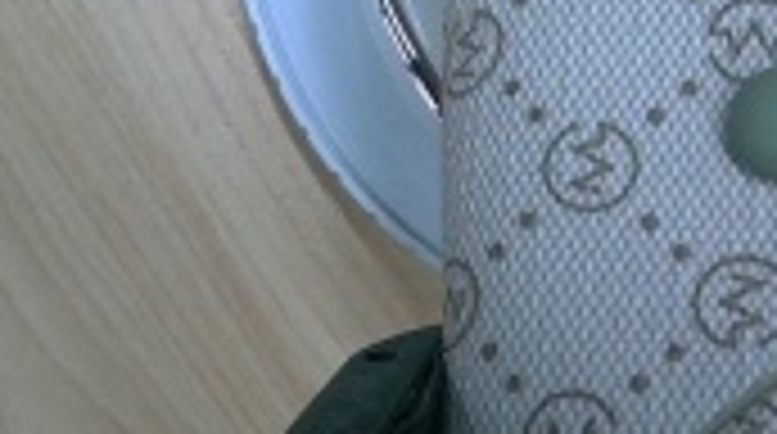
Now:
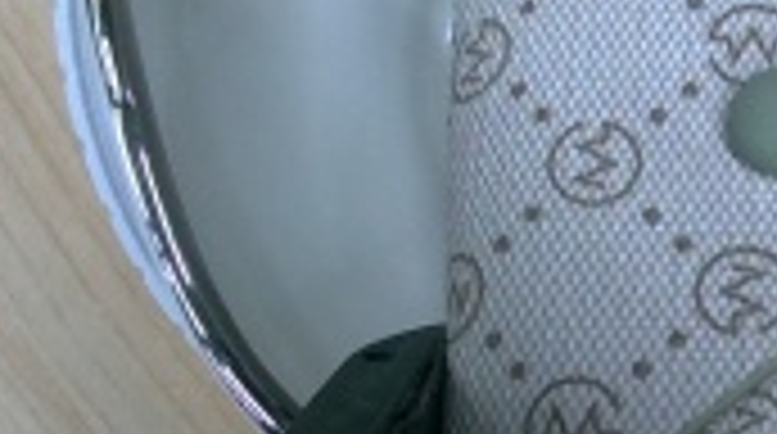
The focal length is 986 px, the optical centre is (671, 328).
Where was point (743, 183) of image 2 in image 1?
moved
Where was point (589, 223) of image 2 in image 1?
moved
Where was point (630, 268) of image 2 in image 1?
moved
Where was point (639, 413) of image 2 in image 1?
moved
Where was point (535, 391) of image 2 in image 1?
moved
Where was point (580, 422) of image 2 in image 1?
moved
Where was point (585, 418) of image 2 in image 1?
moved
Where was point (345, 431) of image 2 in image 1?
on the gripper
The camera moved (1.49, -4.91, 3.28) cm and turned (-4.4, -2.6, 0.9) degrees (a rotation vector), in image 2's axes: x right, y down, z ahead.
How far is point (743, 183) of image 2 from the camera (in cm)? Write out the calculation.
Match in image 1: it moved, so can't triangulate
Depth by eye ≈ 8.3 cm
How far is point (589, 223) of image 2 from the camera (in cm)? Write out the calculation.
Match in image 1: it moved, so can't triangulate
Depth by eye ≈ 8.3 cm
